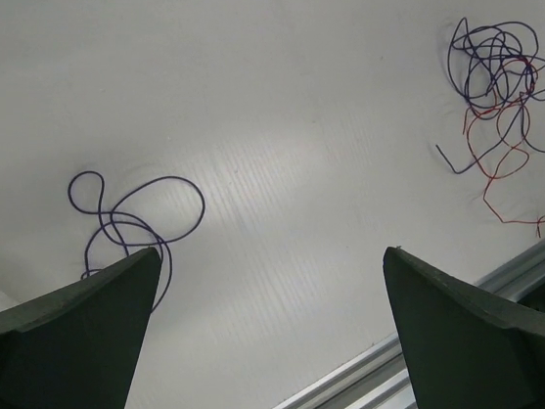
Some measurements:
What distance is the spot at (x=211, y=402) from the camera at, in centimetres? No need to be exact.
32
Which one's nearer, the spot at (x=404, y=271) or the spot at (x=371, y=276)?
spot at (x=404, y=271)
distance from camera to the spot at (x=425, y=121), in centimetres? No need to be exact.
39
